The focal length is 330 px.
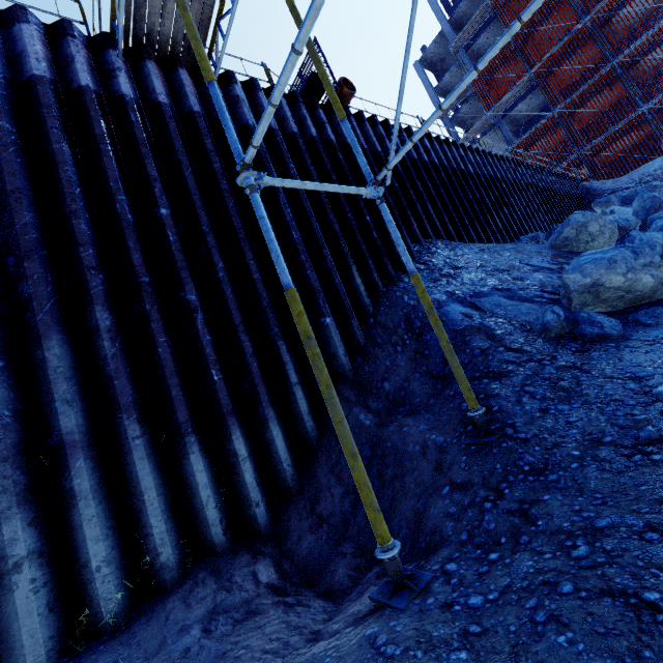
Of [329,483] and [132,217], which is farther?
[132,217]

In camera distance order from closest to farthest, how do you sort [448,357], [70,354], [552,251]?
[448,357], [70,354], [552,251]

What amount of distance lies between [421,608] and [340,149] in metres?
8.13

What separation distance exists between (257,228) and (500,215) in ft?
29.8

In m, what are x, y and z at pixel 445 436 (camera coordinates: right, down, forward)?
(1.20, 1.10, 3.48)

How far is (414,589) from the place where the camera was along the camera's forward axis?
2.01 meters

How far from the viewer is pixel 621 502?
1.88 metres

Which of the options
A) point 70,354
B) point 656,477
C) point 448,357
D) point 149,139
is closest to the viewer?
point 656,477

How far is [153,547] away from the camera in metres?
3.24

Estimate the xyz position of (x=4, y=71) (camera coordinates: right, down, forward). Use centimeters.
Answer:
(-412, -327, 418)

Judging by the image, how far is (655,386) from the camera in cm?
279

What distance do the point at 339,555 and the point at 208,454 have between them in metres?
1.80

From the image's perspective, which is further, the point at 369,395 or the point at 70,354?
the point at 369,395

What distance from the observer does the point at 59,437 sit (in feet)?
10.4

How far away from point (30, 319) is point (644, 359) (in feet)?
20.2

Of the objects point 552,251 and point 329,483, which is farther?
point 552,251

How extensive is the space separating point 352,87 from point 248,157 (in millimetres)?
7316

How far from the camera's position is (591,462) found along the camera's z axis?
229cm

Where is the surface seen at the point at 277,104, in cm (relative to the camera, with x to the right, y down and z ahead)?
(-36, -151, 220)

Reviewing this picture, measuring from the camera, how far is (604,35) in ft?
76.4

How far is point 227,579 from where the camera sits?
315 centimetres

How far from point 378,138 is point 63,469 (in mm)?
9219

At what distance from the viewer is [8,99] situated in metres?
4.07
